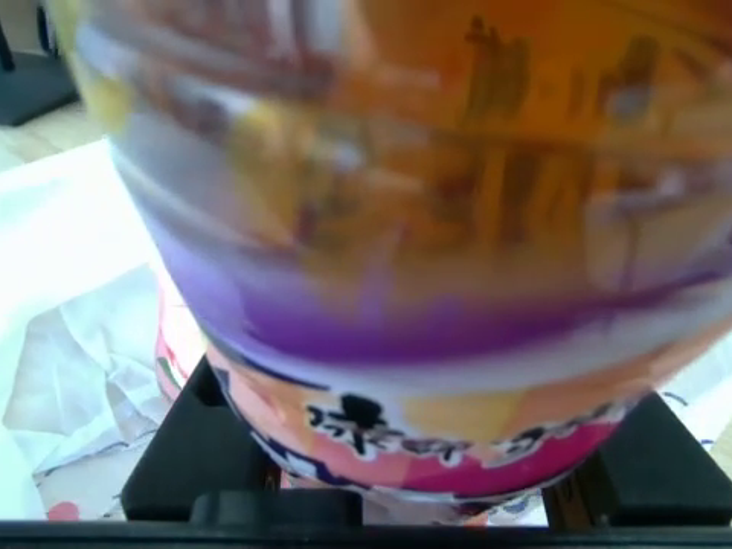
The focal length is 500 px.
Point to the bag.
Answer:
(17, 322)

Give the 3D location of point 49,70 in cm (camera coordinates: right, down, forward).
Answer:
(-34.7, -22.3, 54.9)

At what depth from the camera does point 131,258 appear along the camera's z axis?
257 millimetres

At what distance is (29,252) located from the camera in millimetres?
203

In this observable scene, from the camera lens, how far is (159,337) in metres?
0.177

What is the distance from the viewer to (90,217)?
0.218 m

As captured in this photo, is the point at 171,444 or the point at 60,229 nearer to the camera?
the point at 171,444

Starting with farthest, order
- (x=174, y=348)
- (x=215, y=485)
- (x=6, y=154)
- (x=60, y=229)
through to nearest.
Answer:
(x=6, y=154) > (x=60, y=229) > (x=174, y=348) > (x=215, y=485)

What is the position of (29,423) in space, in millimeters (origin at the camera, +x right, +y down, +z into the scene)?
(-134, 59, 200)

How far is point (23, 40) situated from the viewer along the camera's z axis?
59.8cm

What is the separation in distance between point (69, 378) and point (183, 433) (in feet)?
0.571

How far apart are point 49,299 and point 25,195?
0.208 feet

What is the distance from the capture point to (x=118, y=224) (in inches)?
9.21

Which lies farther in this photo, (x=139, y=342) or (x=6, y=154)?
(x=6, y=154)

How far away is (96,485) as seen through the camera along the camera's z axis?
0.185 m

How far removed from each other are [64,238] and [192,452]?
0.578ft

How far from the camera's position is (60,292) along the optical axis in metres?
0.236

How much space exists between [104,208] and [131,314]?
5.6 cm
